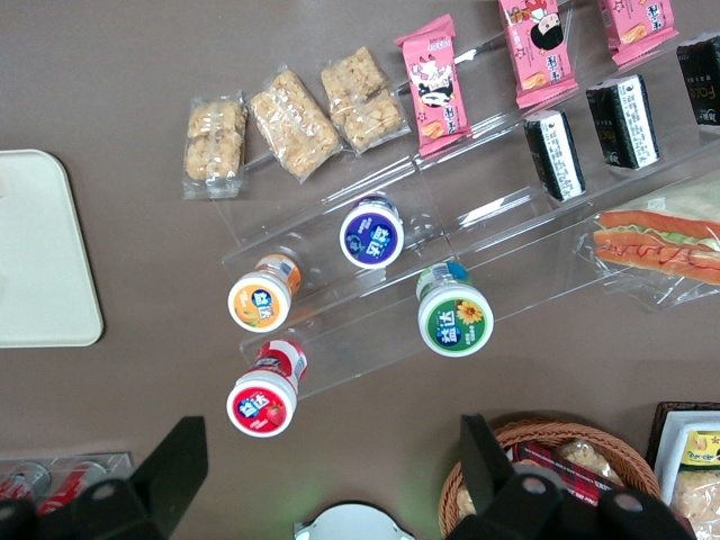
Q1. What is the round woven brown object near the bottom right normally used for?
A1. Holding or carrying items

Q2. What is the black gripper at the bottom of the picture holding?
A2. Nothing, its jaws are open

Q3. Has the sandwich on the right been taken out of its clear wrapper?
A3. No, it's still wrapped

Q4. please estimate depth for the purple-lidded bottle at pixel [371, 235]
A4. 36.9 cm

